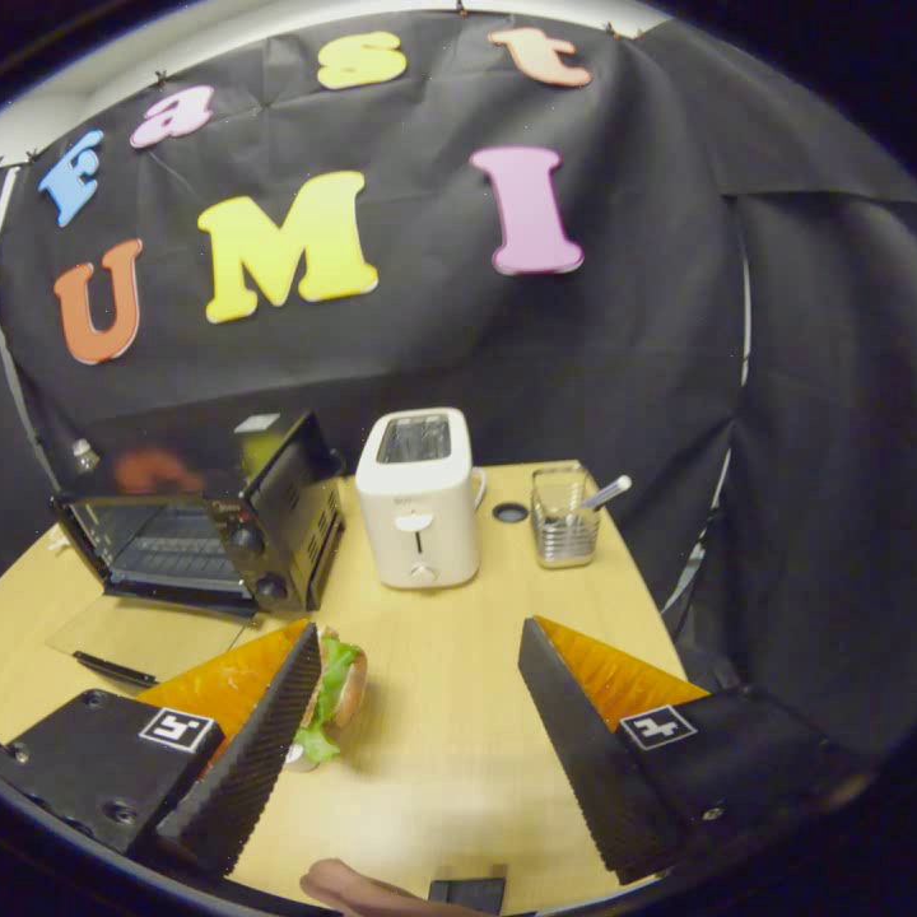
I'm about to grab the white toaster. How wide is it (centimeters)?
13.4 cm

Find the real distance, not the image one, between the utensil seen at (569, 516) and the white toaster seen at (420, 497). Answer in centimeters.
19.7 cm

